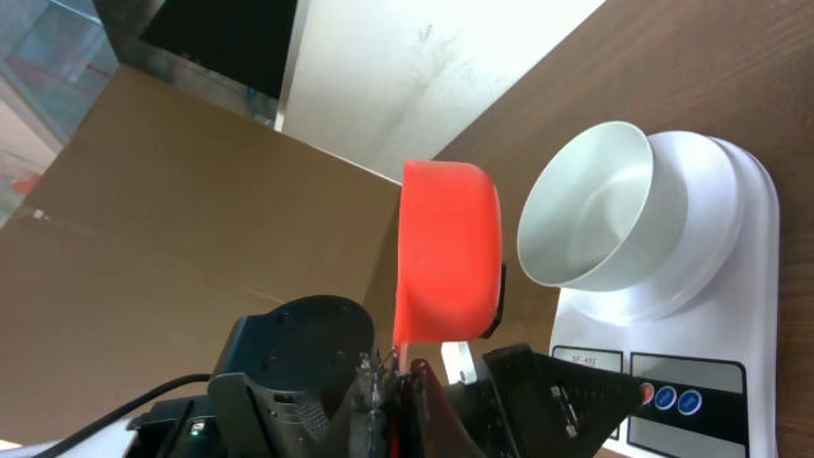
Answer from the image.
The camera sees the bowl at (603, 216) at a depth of 0.313 meters.
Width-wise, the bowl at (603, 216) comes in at 0.110 meters.
